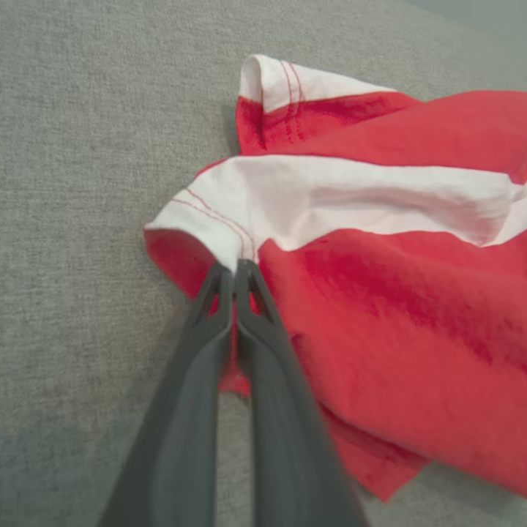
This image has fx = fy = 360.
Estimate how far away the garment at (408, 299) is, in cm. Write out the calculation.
Physical size ≈ 16.1 cm
Edge pixels: (381, 497), (436, 100)
Size in pixels = √((436 - 381)² + (497 - 100)²) = 401 px
Distance from the camera = focal length · physical size / size in pixels = 360 · 16.1 / 401 = 14.5 cm
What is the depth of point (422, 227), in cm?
14.8
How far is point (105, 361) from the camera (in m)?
0.110
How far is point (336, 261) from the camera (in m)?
0.130
